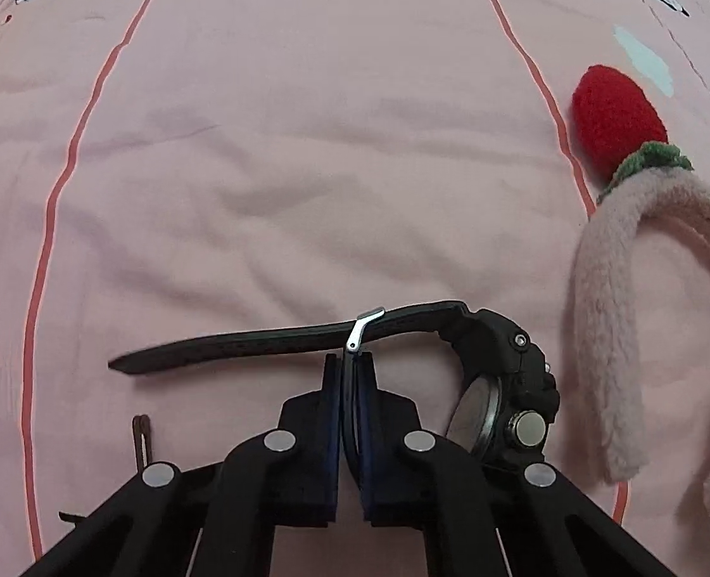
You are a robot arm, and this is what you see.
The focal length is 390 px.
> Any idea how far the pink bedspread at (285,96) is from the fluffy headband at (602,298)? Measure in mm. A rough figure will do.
160 mm.
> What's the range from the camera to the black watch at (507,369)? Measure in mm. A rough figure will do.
97 mm.
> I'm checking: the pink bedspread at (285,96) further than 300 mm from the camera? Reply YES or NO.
NO.
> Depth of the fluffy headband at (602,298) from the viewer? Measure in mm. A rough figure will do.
123 mm.
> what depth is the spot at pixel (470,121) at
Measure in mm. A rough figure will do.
167 mm.
